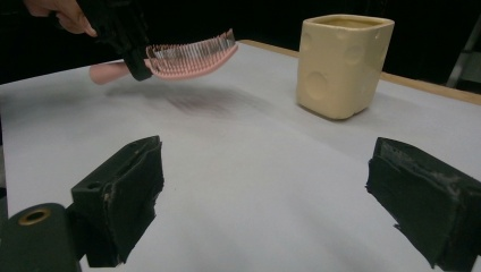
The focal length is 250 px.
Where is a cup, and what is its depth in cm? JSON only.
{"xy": [343, 62], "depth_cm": 26.4}
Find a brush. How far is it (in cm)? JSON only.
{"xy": [190, 56], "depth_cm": 31.3}
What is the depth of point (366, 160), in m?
0.246
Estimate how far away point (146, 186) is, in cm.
8.0
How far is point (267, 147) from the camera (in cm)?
26.8
